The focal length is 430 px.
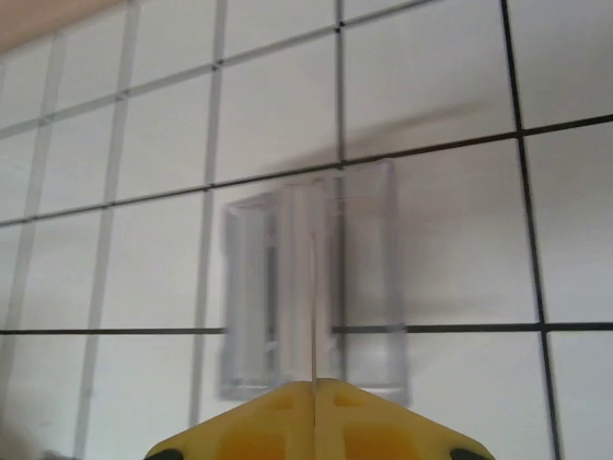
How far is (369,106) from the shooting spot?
269mm

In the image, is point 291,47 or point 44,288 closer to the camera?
point 291,47

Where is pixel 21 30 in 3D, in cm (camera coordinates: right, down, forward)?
(-30.7, -21.5, 46.7)

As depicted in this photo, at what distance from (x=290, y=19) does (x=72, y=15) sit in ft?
0.86

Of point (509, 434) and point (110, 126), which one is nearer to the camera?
point (509, 434)

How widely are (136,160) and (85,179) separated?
0.188 feet

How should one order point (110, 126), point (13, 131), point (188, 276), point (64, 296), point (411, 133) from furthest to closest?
point (13, 131) → point (110, 126) → point (64, 296) → point (188, 276) → point (411, 133)

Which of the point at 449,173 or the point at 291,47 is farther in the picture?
the point at 291,47

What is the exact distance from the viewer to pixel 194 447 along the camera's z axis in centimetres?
6.3

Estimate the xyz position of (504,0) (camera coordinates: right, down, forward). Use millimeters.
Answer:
(113, -131, 250)

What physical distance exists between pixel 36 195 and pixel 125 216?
121 millimetres

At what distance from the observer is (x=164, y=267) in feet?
1.01

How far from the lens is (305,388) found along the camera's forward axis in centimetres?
8.5

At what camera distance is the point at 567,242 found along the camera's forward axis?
20.6 centimetres

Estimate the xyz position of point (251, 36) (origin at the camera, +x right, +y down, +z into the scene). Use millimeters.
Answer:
(-41, -144, 327)

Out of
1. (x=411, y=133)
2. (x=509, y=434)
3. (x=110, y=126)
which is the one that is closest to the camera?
(x=509, y=434)

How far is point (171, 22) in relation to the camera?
37.0 cm

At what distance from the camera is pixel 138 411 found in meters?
0.29

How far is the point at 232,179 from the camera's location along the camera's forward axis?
301mm

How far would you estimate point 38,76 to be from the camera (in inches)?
17.26

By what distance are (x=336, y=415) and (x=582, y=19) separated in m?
0.25

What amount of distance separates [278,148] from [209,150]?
0.06 metres

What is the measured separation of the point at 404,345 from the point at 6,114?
0.46 meters
